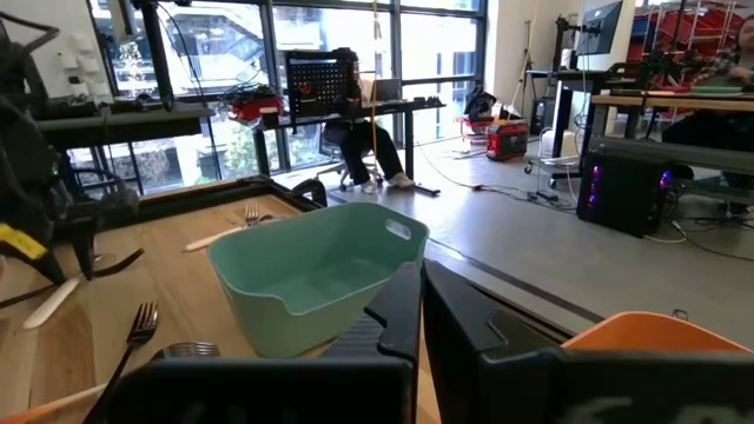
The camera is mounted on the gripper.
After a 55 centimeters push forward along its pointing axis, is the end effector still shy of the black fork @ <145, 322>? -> no
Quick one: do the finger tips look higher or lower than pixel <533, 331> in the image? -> higher
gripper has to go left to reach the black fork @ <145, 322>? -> yes
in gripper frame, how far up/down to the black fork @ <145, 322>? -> down: 19.1 centimeters
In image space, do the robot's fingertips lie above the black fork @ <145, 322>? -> yes
